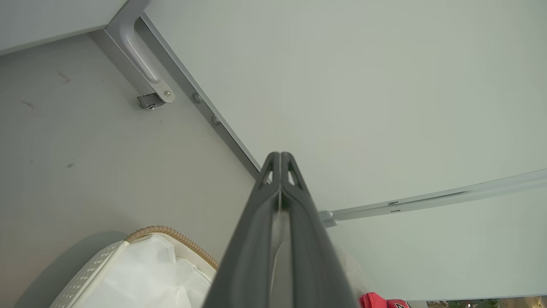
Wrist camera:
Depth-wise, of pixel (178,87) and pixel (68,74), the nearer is pixel (68,74).
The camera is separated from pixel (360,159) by 694 mm.
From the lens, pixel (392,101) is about 555 mm away.
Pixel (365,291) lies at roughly 566 mm from the camera.
